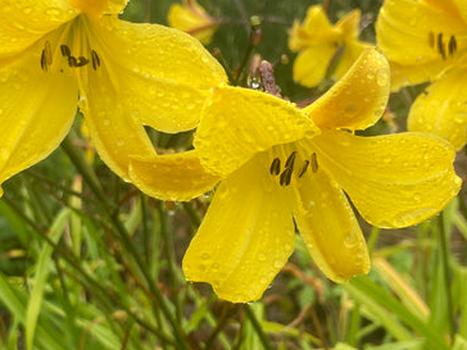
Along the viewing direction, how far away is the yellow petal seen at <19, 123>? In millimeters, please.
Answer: 261 mm.
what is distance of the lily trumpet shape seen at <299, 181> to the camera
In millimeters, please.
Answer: 262 mm.
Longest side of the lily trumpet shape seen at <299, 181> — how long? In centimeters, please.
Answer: 9.3 cm.
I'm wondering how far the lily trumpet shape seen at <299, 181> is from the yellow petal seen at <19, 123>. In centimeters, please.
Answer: 9.2 cm.
